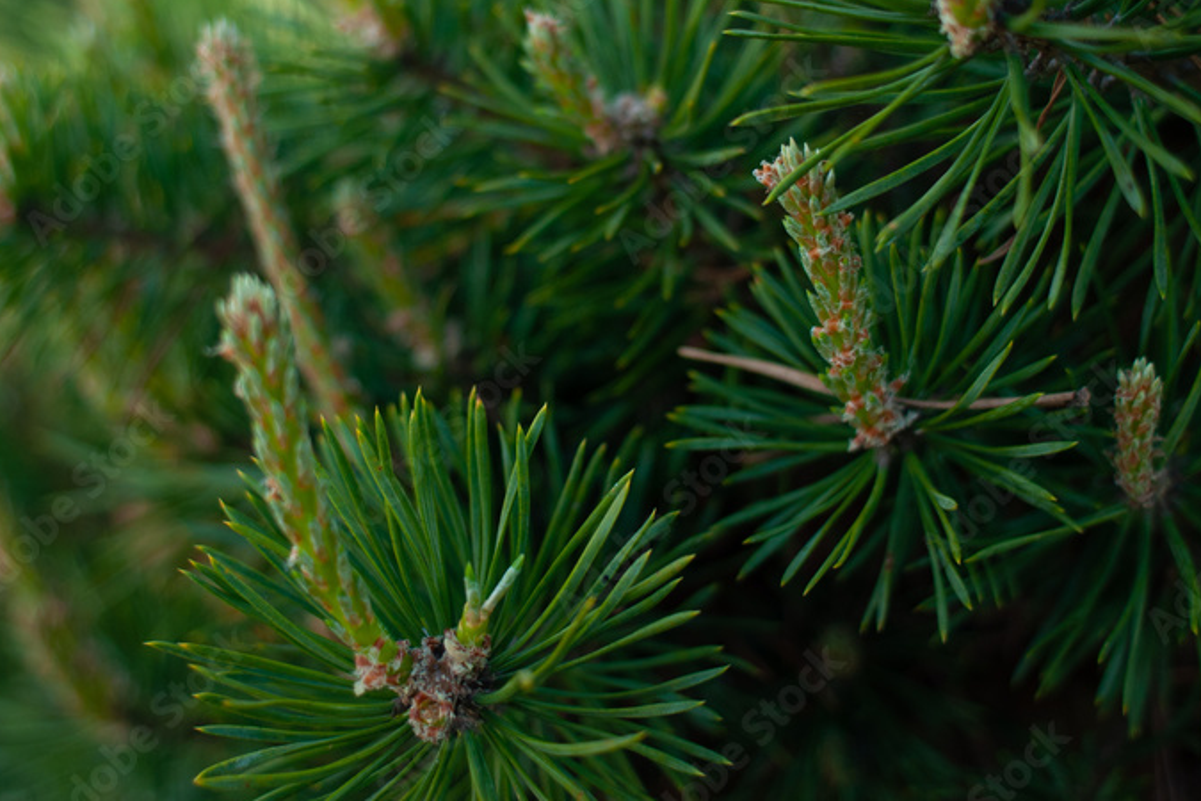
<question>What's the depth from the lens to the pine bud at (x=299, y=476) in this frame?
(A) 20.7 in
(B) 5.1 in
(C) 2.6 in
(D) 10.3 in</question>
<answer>D</answer>
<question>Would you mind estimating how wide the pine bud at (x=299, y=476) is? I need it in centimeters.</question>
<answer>0.9 cm</answer>
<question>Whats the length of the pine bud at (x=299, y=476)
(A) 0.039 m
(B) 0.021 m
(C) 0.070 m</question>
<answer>C</answer>
